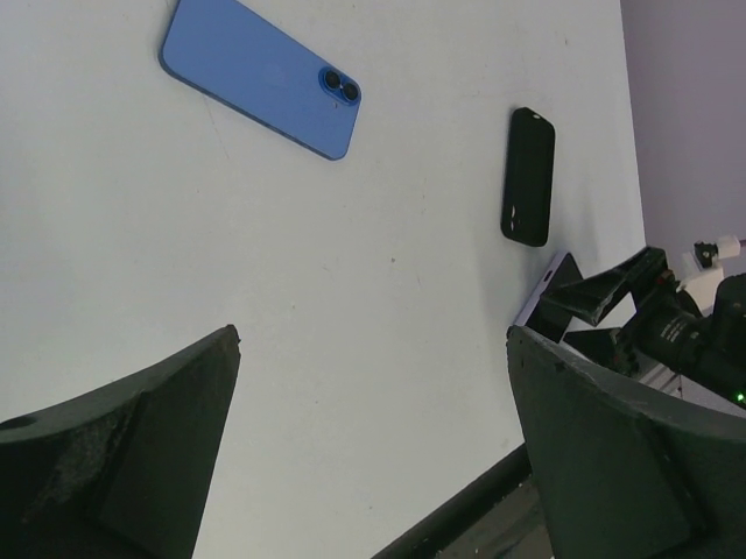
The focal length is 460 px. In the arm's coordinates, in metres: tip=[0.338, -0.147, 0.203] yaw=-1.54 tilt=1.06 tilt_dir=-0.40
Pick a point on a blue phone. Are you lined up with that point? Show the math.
Blue phone: at (222, 49)
Where the gripper would land, going straight down: (202, 319)
Error right in the picture ≈ 0.008 m
Error up in the picture ≈ 0.183 m
Picture right, in the arm's axes = (cos(yaw), sin(yaw)) = (cos(-1.54), sin(-1.54)) = (0.031, -1.000)
Picture up, in the arm's axes = (-sin(yaw), cos(yaw)) = (1.000, 0.031)
Move = error right × picture right + error up × picture up = 0.008 × (0.031, -1.000) + 0.183 × (1.000, 0.031) = (0.183, -0.002) m
Target = tip + move = (0.338, -0.147) + (0.183, -0.002) = (0.521, -0.149) m
Distance to move = √(0.183² + (-0.002)²) = 0.183 m
Lined up (within 0.02 m)? 0.183 ≥ 0.02, so no
